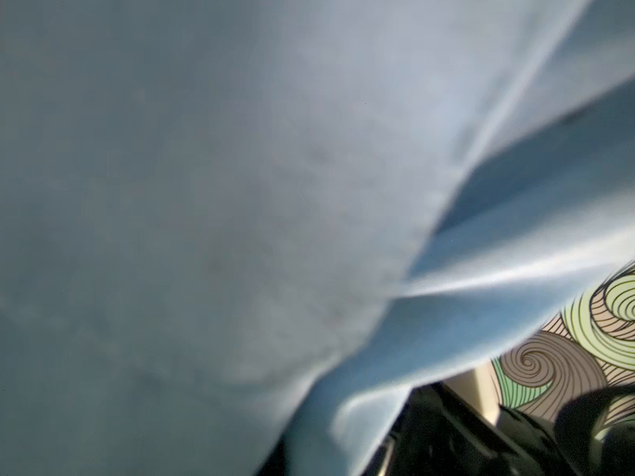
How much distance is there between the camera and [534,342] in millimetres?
620

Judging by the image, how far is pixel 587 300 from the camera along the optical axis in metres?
0.588

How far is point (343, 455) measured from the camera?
76mm

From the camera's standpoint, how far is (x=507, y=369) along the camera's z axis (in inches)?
25.09

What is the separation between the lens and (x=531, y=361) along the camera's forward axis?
62.0cm

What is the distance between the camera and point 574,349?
590mm

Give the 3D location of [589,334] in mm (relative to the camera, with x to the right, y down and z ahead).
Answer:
(536, 180, 582)

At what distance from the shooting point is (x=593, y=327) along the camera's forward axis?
58.0cm

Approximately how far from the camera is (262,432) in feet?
0.290

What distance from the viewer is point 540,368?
612 millimetres
